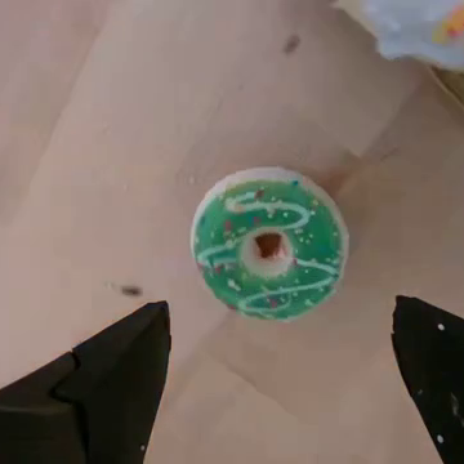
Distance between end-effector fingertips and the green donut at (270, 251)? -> 0.027m
